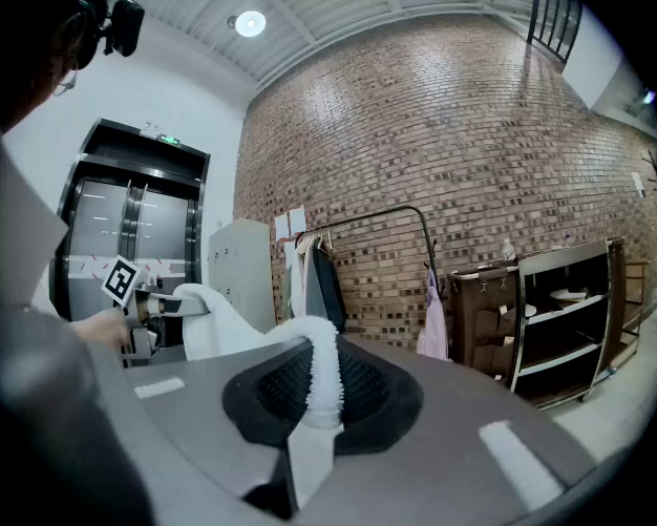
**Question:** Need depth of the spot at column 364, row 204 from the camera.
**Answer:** 1.31 m

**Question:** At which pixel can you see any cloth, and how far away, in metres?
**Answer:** column 322, row 376, 0.10 m

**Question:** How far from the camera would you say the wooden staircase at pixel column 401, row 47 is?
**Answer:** not in frame

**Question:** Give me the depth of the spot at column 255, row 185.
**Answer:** 2.13 m

